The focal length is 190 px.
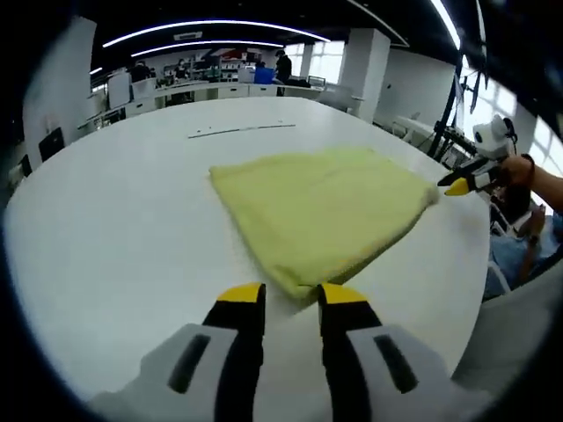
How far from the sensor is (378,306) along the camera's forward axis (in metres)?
0.126

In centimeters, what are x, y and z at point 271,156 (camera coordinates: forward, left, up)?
(29.4, 3.1, 8.2)

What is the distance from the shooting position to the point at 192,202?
19.3cm

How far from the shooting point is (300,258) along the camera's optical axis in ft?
0.509

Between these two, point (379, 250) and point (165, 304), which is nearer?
point (165, 304)

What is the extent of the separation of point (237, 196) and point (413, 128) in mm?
2216

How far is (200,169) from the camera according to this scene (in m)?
0.251

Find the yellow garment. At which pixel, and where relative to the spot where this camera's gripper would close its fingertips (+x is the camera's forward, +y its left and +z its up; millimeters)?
(321, 211), offset (84, -38, 46)

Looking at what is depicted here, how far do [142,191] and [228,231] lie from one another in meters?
0.155

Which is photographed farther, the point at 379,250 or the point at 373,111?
the point at 373,111

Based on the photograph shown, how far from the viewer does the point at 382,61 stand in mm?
2978

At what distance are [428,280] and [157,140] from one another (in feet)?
1.823

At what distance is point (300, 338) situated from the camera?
0.340ft

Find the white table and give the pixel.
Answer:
[106,229]

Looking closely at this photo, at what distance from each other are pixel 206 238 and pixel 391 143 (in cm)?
60.1

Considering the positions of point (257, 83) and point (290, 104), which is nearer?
point (290, 104)

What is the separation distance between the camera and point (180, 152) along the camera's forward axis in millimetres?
291

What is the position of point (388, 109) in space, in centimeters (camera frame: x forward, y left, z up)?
(392.7, -260.0, 260.1)

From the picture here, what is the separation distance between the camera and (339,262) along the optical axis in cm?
15.7
